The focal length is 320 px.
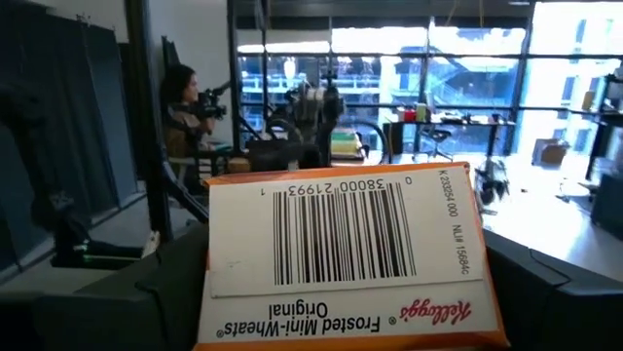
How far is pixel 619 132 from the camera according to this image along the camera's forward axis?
10.004 feet

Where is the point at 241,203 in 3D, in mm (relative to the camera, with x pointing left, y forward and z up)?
(17, 78, -7)

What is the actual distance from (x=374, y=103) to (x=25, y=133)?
3.776 metres

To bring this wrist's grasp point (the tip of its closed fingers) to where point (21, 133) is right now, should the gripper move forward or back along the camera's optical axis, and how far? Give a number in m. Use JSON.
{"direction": "forward", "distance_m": 0.491}

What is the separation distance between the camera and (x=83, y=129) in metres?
2.781

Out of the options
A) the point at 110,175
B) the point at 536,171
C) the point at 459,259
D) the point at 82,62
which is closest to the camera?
the point at 459,259

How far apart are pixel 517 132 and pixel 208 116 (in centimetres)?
379.4

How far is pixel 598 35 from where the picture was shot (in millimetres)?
3513

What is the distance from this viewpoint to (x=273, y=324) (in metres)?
0.069

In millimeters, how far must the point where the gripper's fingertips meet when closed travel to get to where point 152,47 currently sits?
642

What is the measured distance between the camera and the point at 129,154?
3.355 metres

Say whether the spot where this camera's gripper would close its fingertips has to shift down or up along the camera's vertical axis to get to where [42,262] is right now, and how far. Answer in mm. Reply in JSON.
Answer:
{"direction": "down", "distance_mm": 663}

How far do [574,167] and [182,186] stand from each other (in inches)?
180.70

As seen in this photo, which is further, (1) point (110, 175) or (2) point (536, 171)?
(2) point (536, 171)

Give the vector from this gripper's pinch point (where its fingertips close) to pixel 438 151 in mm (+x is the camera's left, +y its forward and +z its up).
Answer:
(-1704, 4084, 322)

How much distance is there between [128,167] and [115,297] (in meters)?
3.813

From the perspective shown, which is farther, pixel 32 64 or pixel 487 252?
pixel 32 64

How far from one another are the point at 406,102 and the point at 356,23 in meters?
1.132

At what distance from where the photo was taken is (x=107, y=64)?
2.964 meters

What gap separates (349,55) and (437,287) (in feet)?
13.555

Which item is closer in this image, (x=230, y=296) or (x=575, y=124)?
(x=230, y=296)

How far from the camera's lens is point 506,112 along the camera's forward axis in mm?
3881

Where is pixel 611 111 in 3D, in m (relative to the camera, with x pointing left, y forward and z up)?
(-3.032, 3.142, 0.628)

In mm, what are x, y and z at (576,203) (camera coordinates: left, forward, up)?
(-2732, 3197, -294)

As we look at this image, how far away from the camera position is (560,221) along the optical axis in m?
2.847

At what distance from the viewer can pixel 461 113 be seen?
3.940m

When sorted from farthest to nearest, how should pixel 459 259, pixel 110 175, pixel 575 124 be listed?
pixel 575 124, pixel 110 175, pixel 459 259
